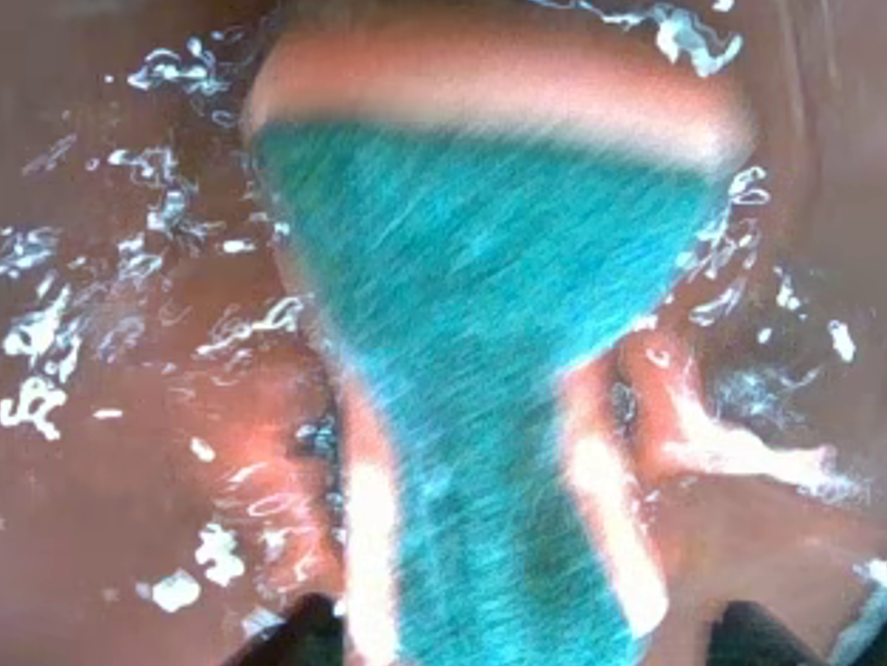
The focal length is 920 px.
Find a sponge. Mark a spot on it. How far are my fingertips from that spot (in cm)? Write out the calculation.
Where the fingertips would meet: at (519, 643), depth ~ 9.5 cm
Sponge: at (497, 154), depth ~ 9.2 cm
Forward = object depth - fingertip depth = 9.2 - 9.5 = -0.3 cm
Right of the fingertips ~ -0.2 cm
Down from the fingertips ~ -5.0 cm
Straight-line distance = sqrt(forward**2 + right**2 + down**2) = sqrt((-0.3)**2 + (-0.2)**2 + (-5.0)**2) = 5.0 cm
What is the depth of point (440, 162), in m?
0.092
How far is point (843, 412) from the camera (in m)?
0.144
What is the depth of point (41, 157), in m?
0.118
